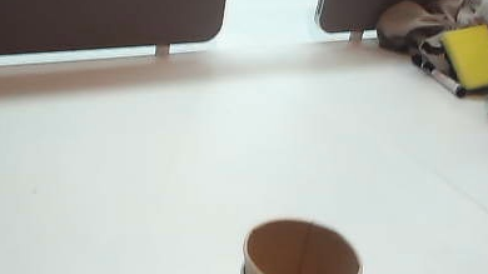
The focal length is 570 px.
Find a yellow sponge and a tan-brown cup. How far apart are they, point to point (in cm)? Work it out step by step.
Yellow sponge: at (469, 46), depth: about 92.6 cm
Tan-brown cup: at (303, 269), depth: about 40.8 cm
Difference in the image plane: about 45.0 cm
Depth difference = 92.6 - 40.8 = 51.8 cm
Total distance = sqrt(difference in the image plane^2 + depth difference^2) = sqrt(45.0^2 + 51.8^2) = 68.6 cm
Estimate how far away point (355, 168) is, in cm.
69.7
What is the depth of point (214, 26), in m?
0.94
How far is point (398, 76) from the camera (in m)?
0.96
